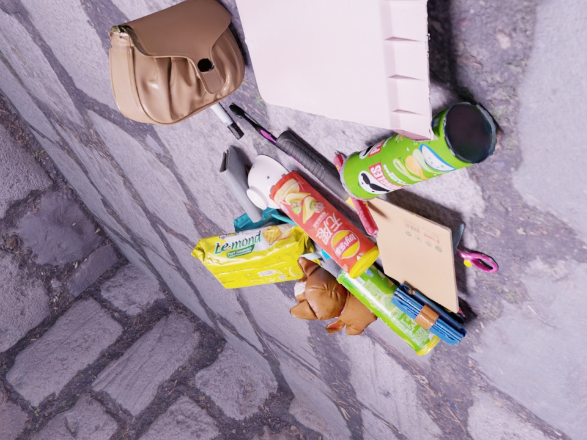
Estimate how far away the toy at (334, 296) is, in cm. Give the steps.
Edges: (300, 267), (377, 318)
Real span ≈ 18.5 cm
Apparent span = √((377 − 300)² + (318 − 267)²) = 92 px
Focal length ≈ 560 px
Depth = focal length × real span ÷ apparent span = 560 × 18.5 ÷ 92 = 112.6 cm
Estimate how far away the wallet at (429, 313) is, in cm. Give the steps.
Edges: (394, 291), (461, 338)
Real span ≈ 13.9 cm
Apparent span = √((461 − 394)² + (338 − 291)²) = 82 px
Depth = focal length × real span ÷ apparent span = 560 × 13.9 ÷ 82 = 94.9 cm
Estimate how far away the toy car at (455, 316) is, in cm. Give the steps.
Edges: (413, 288), (464, 323)
Real span ≈ 10.5 cm
Apparent span = √((464 − 413)² + (323 − 288)²) = 62 px
Depth = focal length × real span ÷ apparent span = 560 × 10.5 ÷ 62 = 94.8 cm
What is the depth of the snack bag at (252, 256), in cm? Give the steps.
Edges: (193, 256), (311, 239)
Real span ≈ 25.3 cm
Apparent span = √((311 − 193)² + (256 − 239)²) = 119 px
Depth = focal length × real span ÷ apparent span = 560 × 25.3 ÷ 119 = 119.1 cm
